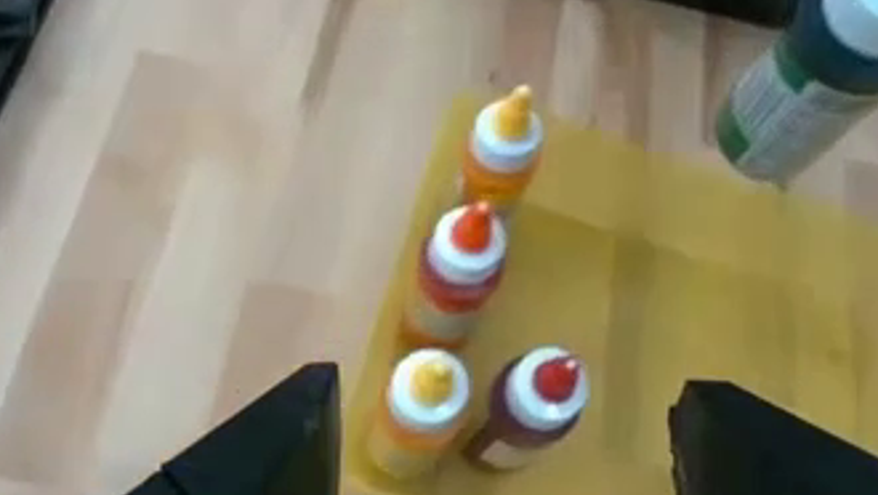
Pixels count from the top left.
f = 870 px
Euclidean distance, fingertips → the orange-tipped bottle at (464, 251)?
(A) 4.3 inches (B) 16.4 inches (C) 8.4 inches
(C)

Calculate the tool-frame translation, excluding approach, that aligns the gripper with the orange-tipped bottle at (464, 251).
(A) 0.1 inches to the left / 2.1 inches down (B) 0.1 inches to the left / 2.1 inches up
(A)

